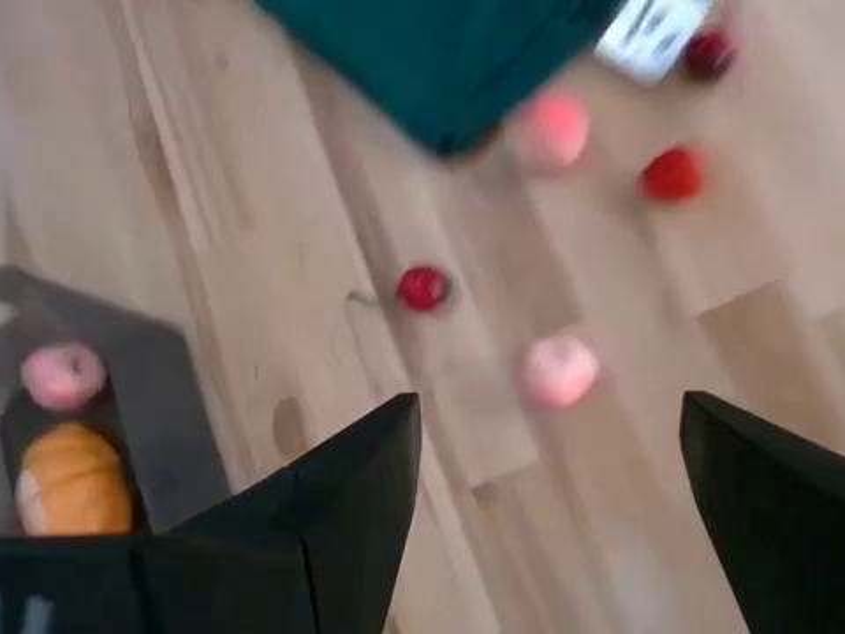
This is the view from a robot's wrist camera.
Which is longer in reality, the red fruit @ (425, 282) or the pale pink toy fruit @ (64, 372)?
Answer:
pale pink toy fruit
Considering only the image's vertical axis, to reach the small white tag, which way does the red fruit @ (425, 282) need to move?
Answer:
up
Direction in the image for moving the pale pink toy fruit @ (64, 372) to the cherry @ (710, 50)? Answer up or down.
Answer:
up
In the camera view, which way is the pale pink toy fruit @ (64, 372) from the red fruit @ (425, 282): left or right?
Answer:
left
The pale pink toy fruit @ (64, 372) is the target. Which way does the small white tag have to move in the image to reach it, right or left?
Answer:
left
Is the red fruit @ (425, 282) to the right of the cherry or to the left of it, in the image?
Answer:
left
